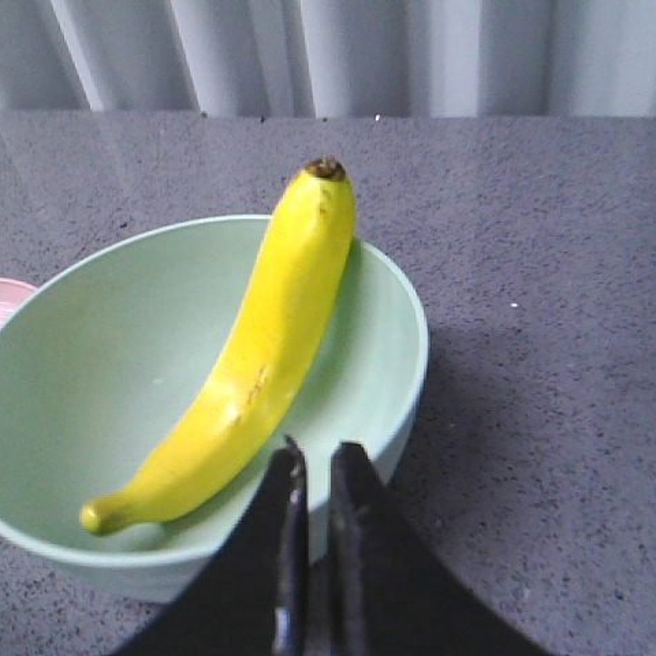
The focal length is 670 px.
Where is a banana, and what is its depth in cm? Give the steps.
Pixel: (257, 376)
Edges: (145, 521), (352, 196)
Apparent size = √((352 − 145)² + (521 − 196)²) = 385 px
Physical size ≈ 17.1 cm
Depth = focal length × physical size / apparent size = 670 × 17.1 / 385 = 29.8 cm
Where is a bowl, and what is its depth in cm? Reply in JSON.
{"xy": [93, 369], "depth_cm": 35.2}
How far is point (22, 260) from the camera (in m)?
0.540
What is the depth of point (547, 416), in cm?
34.2
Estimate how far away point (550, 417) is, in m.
0.342
